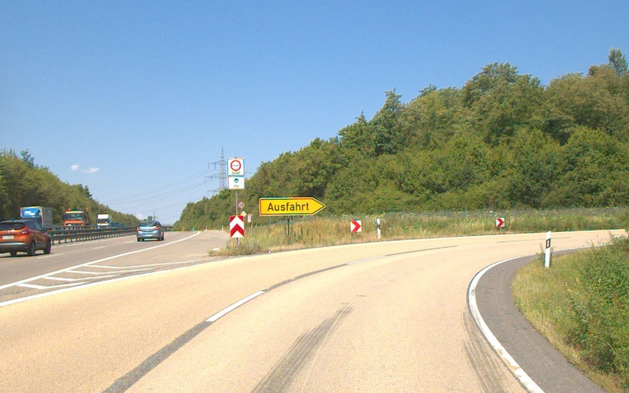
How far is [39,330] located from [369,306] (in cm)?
499

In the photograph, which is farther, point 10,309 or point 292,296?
point 292,296

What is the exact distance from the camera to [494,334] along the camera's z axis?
31.8 feet

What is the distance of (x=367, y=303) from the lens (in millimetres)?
12551

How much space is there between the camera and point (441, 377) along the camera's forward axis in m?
7.07

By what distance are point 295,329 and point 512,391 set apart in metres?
3.78

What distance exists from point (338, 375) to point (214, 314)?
14.0ft

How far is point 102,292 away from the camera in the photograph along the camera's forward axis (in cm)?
1412

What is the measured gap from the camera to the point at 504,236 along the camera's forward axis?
38.1m

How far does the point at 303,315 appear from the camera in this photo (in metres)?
11.0

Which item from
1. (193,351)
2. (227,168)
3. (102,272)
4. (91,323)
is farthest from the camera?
(227,168)

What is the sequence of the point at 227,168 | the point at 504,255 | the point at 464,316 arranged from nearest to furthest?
the point at 464,316 < the point at 504,255 < the point at 227,168

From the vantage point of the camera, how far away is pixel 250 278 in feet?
54.2

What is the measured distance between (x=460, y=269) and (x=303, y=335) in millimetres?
11254

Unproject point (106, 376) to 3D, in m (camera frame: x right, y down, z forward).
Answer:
(-1.91, 1.58, 6.98)

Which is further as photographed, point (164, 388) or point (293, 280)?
point (293, 280)

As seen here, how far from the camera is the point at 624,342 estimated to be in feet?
24.5

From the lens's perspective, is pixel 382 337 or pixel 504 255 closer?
pixel 382 337

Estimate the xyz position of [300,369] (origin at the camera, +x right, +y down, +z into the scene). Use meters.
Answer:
(-0.14, 1.62, 7.34)

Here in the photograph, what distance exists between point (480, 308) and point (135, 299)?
581 centimetres

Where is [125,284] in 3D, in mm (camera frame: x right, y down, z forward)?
(-3861, 1713, 15540)

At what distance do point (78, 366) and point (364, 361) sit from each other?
2870 mm

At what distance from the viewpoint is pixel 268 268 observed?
19314 mm
